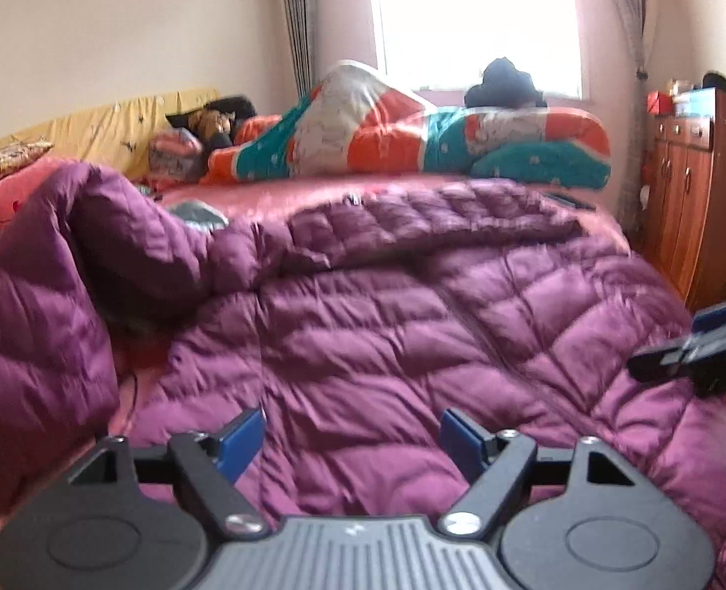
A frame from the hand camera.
Input: Less than 70 cm between the lens and the spot at [199, 62]? Yes or no?
Output: No
Input: How far from the camera would you say the spot at [548, 138] is?
Output: 76.3 cm
Input: Which of the two, the spot at [490, 49] or the spot at [77, 130], is further from the camera?
Output: The spot at [490, 49]
